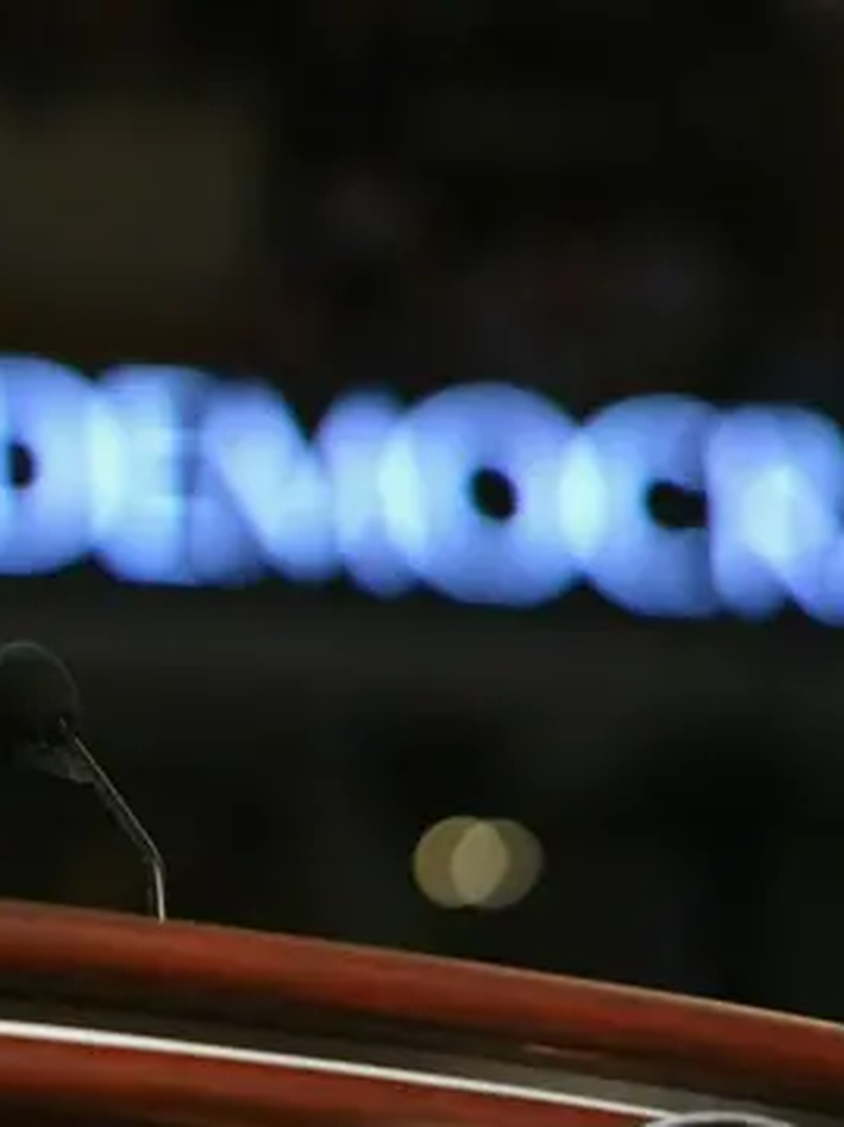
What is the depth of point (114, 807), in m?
6.35
